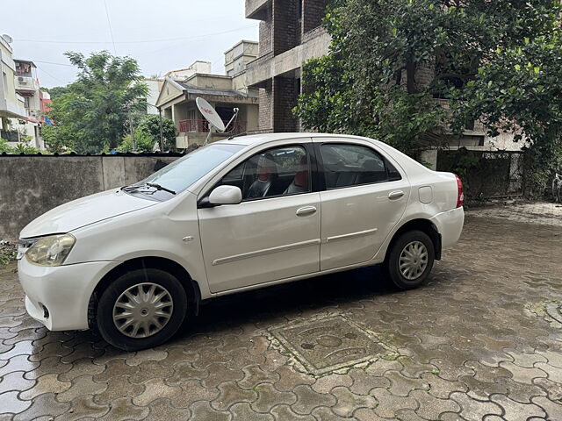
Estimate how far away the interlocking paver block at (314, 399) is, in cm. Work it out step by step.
Endpoints: (294, 392), (332, 406)
Real size: about 25.7 cm
Apparent size = sqrt((332 - 294)^2 + (406 - 392)^2) = 40 px
Focal length: about 400 px
Depth = focal length * real size / apparent size = 400 * 25.7 / 40 = 257.0 cm
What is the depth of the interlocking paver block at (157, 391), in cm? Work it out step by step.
Endpoints: (133, 403), (176, 387)
Real size: about 30.1 cm
Apparent size = sqrt((176 - 133)^2 + (403 - 387)^2) = 46 px
Depth = focal length * real size / apparent size = 400 * 30.1 / 46 = 261.7 cm
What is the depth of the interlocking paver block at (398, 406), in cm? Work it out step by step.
Endpoints: (372, 395), (418, 401)
Real size: about 29.0 cm
Apparent size = sqrt((418 - 372)^2 + (401 - 395)^2) = 46 px
Depth = focal length * real size / apparent size = 400 * 29.0 / 46 = 252.2 cm
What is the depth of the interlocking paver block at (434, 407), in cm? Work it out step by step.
Endpoints: (414, 410), (459, 410)
Real size: about 27.1 cm
Apparent size = 459 - 414 = 45 px
Depth = focal length * real size / apparent size = 400 * 27.1 / 45 = 240.9 cm
